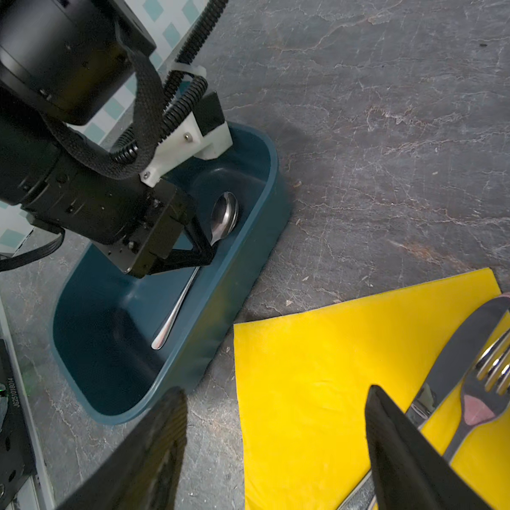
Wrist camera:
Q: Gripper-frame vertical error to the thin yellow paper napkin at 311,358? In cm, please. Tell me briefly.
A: Move 9 cm down.
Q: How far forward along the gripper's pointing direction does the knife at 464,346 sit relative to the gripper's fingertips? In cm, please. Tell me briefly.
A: It's 7 cm.
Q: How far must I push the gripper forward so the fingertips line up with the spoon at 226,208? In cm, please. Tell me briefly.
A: 22 cm from the fingertips.
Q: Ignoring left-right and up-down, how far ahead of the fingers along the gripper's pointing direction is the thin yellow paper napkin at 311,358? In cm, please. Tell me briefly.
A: 10 cm or so.
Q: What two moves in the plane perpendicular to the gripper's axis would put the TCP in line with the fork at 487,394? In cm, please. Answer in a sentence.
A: It's 13 cm to the right and 7 cm down in the gripper's frame.
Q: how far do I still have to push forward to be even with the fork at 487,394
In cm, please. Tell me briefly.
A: About 5 cm.
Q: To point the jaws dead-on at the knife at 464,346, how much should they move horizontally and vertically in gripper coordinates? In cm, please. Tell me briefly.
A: Move 13 cm to the right and 5 cm down.
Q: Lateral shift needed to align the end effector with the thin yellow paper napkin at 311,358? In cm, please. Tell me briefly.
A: Close to 3 cm to the right.
